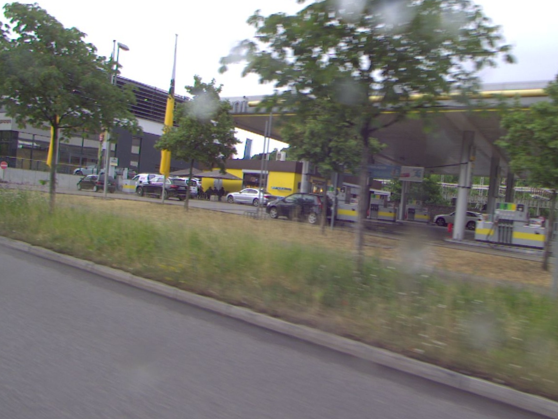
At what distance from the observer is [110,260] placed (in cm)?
864

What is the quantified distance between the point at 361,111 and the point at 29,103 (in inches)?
349

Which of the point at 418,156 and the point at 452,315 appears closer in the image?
the point at 452,315

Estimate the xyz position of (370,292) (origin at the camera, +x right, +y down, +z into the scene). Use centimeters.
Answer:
(133, 116, 666)

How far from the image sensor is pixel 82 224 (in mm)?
10429

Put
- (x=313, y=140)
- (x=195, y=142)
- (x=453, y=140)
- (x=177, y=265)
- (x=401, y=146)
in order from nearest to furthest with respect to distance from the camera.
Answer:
(x=177, y=265) < (x=313, y=140) < (x=195, y=142) < (x=453, y=140) < (x=401, y=146)

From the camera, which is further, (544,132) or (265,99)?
(544,132)

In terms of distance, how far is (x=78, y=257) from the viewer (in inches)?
356

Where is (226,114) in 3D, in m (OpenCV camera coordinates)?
(-2.37, -4.22, 22.17)

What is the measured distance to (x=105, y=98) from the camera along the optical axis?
13.8m

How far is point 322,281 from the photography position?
7248mm

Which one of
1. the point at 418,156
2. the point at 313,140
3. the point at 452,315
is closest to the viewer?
the point at 452,315

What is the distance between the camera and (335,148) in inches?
668

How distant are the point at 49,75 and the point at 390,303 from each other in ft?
32.9

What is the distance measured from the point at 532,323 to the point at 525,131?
831 centimetres

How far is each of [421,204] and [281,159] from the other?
615 inches

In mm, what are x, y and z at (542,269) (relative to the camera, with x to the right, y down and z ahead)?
(7176, 1573, 12024)

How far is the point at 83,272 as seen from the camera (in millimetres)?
8604

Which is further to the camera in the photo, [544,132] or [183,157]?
[183,157]

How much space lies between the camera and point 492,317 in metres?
5.66

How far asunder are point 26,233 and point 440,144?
21667 millimetres

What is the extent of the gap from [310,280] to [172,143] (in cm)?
1451

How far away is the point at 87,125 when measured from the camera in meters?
12.4
